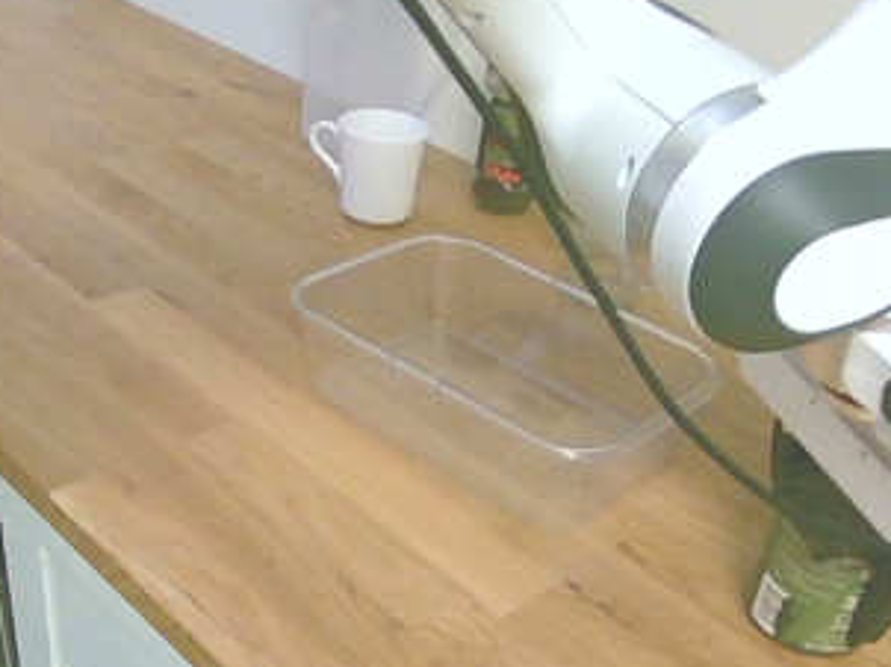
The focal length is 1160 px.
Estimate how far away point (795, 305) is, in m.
0.42
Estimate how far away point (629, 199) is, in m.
0.45
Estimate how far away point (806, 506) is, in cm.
66.3
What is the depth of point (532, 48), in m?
0.46
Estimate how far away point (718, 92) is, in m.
0.43
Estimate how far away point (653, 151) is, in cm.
44.0
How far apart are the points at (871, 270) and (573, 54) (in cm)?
14.7
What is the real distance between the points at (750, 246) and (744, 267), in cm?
0.8
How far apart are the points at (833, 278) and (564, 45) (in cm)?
14.3
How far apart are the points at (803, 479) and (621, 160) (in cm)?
26.8
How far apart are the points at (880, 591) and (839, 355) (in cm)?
14.4
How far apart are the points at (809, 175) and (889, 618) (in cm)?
29.5
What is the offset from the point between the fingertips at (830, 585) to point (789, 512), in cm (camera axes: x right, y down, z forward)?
-2.2, -4.2, 0.4
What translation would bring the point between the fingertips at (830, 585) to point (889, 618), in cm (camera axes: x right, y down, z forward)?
1.0, 1.3, -5.3
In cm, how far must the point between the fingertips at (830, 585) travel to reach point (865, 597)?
5.6
